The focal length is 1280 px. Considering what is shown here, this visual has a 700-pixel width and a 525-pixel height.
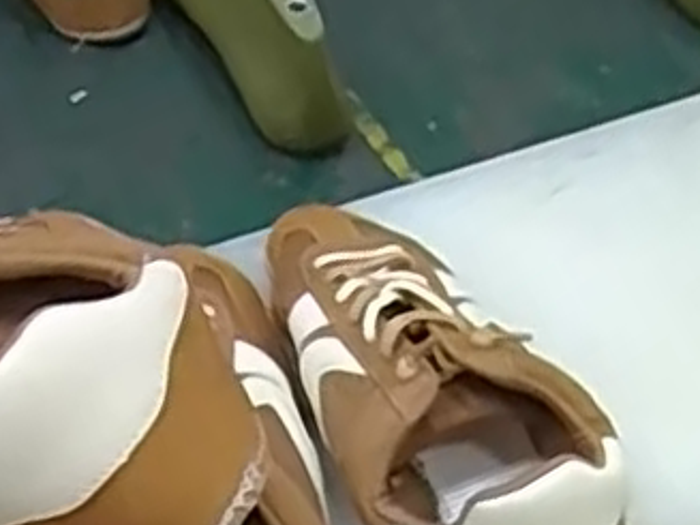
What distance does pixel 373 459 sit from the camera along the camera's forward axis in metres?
0.503

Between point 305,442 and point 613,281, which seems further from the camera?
point 613,281

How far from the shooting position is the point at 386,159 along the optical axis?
0.772 m

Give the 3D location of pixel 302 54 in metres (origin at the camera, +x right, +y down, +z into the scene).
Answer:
(-0.027, -0.117, 0.720)

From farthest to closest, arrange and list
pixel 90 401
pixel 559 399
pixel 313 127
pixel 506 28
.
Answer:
pixel 506 28
pixel 313 127
pixel 559 399
pixel 90 401

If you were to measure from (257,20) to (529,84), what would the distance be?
194 millimetres

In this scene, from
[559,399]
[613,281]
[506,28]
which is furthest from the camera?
[506,28]

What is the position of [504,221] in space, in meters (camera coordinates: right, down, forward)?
(0.083, -0.022, 0.682)

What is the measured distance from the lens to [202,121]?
2.565ft

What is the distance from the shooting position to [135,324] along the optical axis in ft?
1.128

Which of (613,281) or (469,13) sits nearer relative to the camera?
(613,281)

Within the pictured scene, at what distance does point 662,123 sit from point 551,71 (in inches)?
5.01

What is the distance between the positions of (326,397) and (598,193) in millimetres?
231

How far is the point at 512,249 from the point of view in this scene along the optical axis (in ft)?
2.209

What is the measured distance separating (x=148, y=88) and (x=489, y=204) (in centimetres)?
24.5

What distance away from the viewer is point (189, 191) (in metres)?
0.760

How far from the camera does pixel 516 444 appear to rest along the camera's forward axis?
0.550m

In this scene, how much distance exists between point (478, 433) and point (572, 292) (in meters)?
0.131

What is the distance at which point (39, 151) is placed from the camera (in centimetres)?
77.8

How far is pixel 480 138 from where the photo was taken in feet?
2.613

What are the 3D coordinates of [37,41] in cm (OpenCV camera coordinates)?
(-20.2, -14.2, 82.4)

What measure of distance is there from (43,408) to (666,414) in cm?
36.6

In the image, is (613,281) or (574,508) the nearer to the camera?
(574,508)
